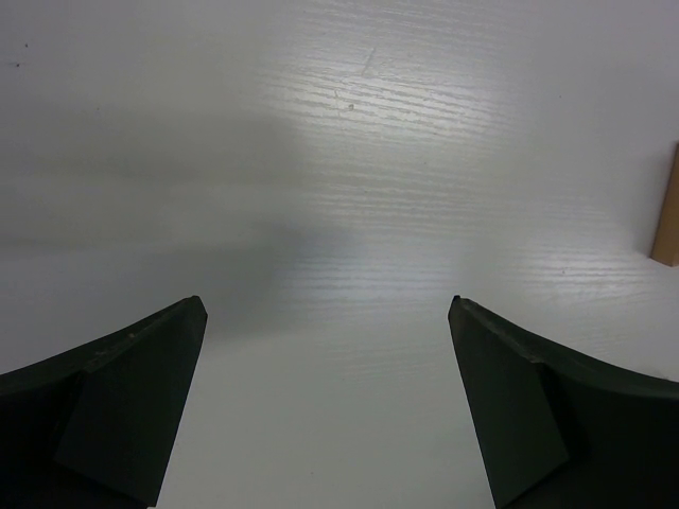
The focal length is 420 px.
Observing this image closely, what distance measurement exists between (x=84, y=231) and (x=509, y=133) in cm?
19.2

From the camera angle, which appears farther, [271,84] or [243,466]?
[243,466]

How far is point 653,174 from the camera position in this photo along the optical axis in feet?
0.78

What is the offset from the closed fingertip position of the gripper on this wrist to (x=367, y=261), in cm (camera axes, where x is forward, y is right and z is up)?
(5.5, 1.9, 1.5)

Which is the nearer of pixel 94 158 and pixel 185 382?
pixel 185 382

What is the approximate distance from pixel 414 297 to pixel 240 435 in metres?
0.12

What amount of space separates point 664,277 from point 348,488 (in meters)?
0.25

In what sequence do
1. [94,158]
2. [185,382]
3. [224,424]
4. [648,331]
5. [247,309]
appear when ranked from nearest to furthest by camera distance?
[185,382]
[94,158]
[247,309]
[224,424]
[648,331]

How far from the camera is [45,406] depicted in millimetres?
70

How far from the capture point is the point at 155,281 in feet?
0.58

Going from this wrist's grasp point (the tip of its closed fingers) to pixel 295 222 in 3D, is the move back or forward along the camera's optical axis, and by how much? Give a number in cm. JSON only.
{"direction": "forward", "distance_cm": 3.6}

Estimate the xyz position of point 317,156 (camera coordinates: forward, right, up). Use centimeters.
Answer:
(17.7, -1.1, 4.2)

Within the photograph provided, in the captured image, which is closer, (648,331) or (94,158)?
(94,158)

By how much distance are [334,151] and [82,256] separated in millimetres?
111

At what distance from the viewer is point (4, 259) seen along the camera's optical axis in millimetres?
157

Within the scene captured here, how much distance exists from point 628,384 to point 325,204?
0.14 m

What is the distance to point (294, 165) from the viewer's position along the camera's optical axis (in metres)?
0.18

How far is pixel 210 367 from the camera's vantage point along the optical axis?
0.661ft

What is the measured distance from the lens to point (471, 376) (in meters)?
0.12

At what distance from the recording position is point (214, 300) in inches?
7.41

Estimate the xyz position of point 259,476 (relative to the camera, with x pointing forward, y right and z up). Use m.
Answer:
(0.240, -0.049, -0.129)

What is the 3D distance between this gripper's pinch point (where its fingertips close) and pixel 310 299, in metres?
0.06

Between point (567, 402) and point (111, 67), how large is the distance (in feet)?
0.55

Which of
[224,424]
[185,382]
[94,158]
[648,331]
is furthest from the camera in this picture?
[648,331]

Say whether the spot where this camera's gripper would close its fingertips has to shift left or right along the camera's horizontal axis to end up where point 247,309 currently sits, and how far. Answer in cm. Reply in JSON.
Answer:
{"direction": "left", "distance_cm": 3.8}

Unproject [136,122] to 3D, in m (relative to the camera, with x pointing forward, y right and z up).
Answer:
(0.152, -0.076, 0.049)

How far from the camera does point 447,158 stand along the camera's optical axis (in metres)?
0.20
